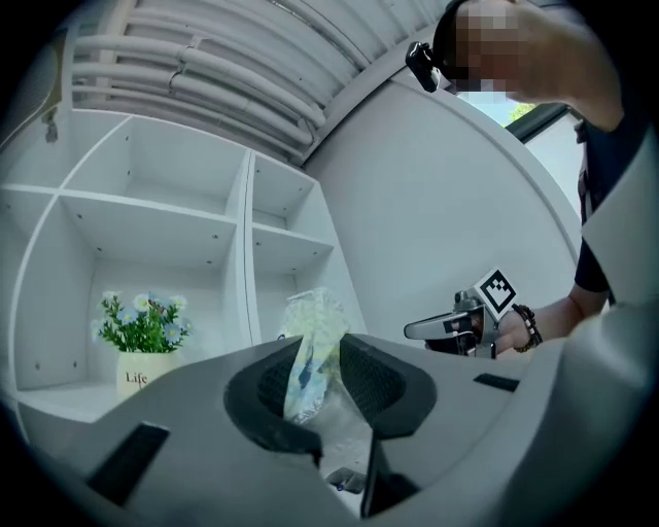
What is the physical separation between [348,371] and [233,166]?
0.630 m

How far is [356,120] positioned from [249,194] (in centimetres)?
116.5

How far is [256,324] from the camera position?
23.0 centimetres

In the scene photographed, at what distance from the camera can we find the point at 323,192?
3.583 ft

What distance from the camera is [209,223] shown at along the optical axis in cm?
25.8

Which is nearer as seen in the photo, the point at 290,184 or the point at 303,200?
the point at 290,184

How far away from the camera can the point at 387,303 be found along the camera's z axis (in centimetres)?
67.5

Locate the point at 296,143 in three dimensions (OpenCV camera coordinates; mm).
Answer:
(-254, -897, 1011)

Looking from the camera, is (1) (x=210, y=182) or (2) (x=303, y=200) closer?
(1) (x=210, y=182)

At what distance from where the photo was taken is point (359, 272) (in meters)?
0.803

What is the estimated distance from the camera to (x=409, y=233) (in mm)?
640

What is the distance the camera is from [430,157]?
1.908ft

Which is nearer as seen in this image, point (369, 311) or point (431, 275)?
point (431, 275)

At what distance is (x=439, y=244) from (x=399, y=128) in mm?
733

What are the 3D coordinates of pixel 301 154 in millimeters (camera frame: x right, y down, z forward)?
(-221, -835, 1077)

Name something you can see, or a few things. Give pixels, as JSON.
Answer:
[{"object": "pack", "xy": [312, 345]}]

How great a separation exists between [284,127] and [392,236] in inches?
39.74

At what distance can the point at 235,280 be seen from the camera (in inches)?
9.95
